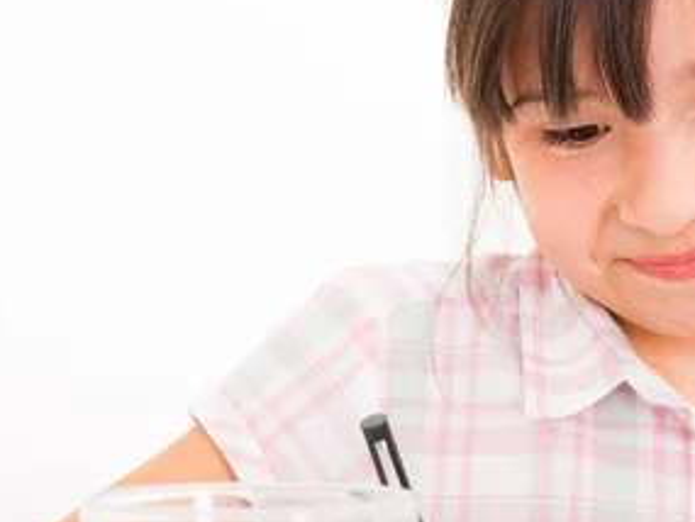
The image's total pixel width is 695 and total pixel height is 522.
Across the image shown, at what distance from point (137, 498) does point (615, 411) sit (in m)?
0.58

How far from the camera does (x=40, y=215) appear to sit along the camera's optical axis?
3.92ft

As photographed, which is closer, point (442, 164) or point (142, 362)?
point (142, 362)

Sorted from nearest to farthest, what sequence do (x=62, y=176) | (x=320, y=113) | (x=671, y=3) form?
(x=671, y=3) → (x=62, y=176) → (x=320, y=113)

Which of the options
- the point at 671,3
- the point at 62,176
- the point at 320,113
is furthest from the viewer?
the point at 320,113

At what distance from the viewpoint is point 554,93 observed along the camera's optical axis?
784 millimetres

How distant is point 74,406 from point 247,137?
29 centimetres

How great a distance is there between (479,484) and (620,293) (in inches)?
5.7

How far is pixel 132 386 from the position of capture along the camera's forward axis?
129 cm

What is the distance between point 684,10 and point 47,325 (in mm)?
580

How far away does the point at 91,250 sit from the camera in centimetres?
124

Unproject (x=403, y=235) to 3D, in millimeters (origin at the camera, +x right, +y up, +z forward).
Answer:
(52, 24, 1597)

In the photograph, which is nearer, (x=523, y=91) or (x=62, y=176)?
(x=523, y=91)

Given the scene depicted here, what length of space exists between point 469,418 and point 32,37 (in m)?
0.44

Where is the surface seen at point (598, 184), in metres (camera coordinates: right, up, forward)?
(0.12, 0.04, 0.81)

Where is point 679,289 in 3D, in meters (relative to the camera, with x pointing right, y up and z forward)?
(0.16, -0.01, 0.85)

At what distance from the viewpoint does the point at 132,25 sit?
1.29 m

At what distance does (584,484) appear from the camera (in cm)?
93

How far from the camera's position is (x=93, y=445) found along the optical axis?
1.26 metres

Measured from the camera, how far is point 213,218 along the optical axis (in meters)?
1.37

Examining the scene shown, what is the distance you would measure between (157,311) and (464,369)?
15.9 inches

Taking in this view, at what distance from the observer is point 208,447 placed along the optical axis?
0.90 meters

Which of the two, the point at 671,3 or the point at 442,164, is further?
the point at 442,164
